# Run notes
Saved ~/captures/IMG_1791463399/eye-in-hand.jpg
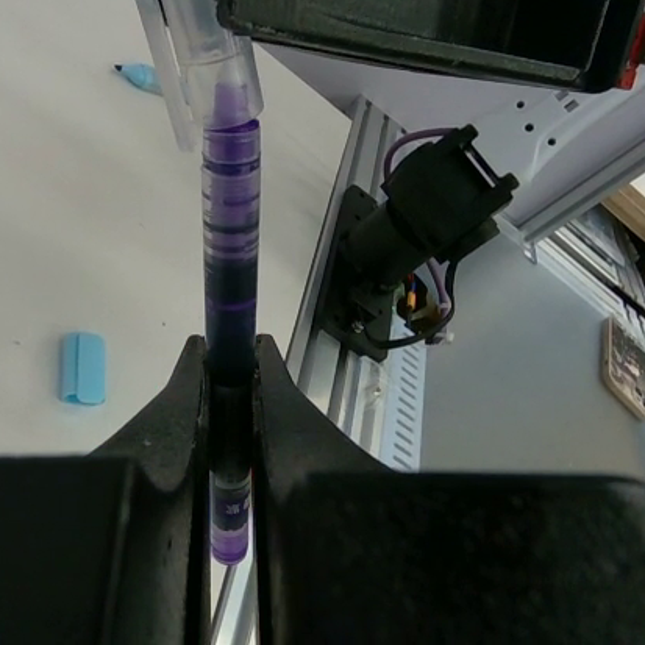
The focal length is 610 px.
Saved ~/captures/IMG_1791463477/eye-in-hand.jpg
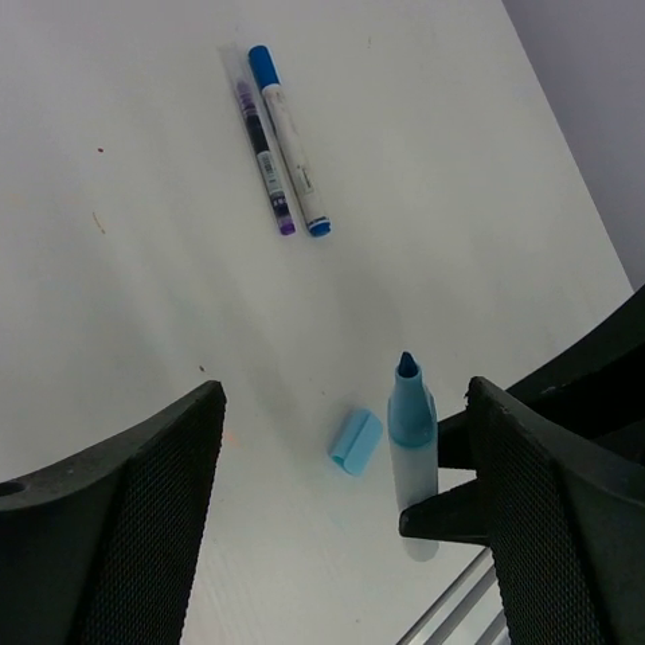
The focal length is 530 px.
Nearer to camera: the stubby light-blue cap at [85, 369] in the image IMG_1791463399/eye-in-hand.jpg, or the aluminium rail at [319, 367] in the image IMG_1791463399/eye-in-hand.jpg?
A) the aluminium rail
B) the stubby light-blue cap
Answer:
B
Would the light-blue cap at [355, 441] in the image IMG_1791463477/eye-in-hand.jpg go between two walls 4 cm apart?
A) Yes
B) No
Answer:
A
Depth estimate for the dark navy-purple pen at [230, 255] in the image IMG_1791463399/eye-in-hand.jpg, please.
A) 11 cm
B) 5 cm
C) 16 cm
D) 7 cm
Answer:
A
